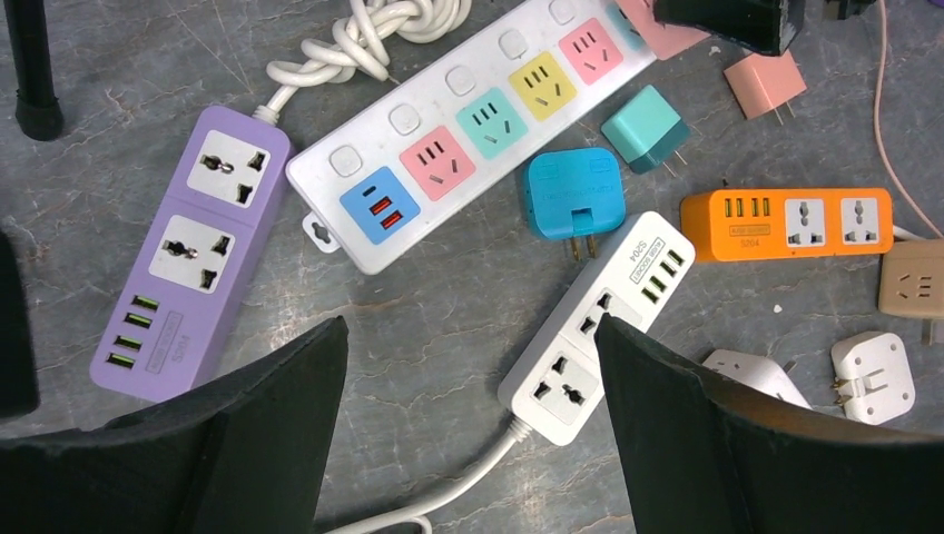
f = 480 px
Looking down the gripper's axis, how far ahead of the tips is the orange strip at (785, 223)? 6.1 inches
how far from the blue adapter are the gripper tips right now 7.5 inches
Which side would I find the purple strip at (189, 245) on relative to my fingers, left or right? left
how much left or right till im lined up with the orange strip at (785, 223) right 8.5 inches
